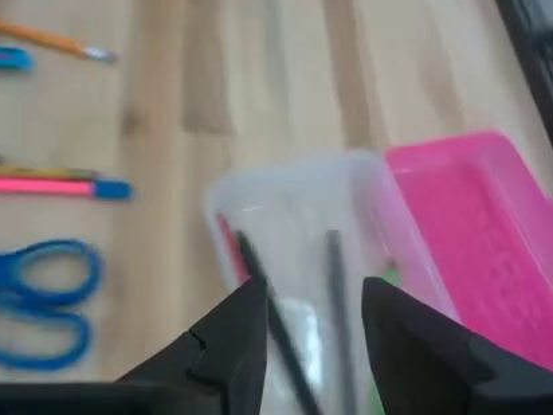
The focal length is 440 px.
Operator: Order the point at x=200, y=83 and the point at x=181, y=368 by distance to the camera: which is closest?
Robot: Between the point at x=200, y=83 and the point at x=181, y=368, the one more in the foreground is the point at x=181, y=368.
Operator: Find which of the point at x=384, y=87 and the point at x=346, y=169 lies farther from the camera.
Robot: In this photo, of the point at x=384, y=87 and the point at x=346, y=169, the more distant one is the point at x=384, y=87.
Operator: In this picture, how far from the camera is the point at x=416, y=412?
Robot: The distance from the camera to the point at x=416, y=412 is 2.9 inches.
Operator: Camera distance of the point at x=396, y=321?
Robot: Along the camera's viewing axis, the point at x=396, y=321 is 3.2 inches out.
